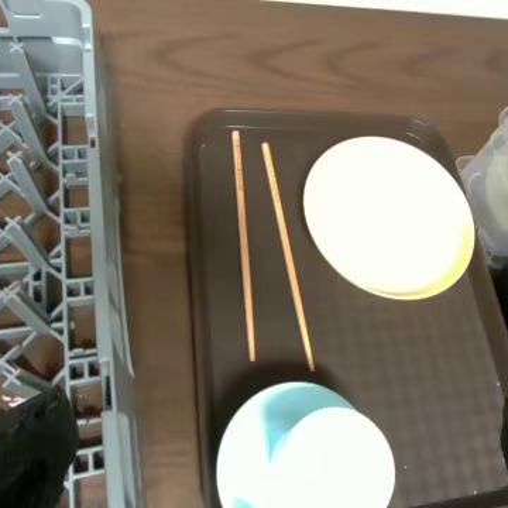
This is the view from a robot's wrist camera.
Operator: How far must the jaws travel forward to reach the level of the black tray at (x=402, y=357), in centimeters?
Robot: 27.1 cm ahead.
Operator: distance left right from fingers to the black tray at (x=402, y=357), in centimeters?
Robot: Maybe 11.0 cm right.
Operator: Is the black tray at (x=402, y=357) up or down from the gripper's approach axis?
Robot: The gripper should go down.
